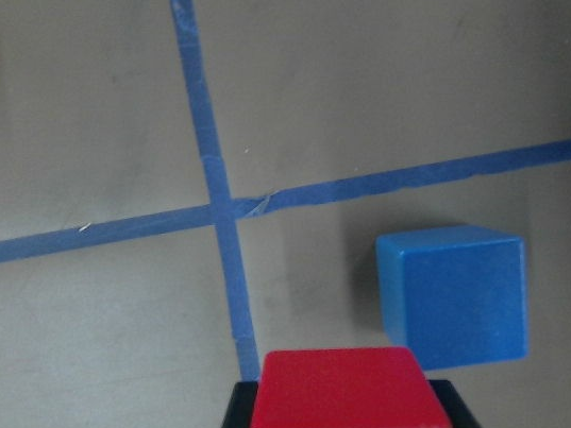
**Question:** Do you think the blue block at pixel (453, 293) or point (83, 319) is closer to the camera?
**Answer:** blue block at pixel (453, 293)

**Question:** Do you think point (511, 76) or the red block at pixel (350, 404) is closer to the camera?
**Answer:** red block at pixel (350, 404)

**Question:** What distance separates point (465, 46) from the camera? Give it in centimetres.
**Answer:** 22.8

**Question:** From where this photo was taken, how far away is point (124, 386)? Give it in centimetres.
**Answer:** 24.4

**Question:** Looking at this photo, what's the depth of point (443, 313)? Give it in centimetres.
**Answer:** 18.9

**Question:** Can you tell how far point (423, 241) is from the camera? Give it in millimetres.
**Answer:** 205

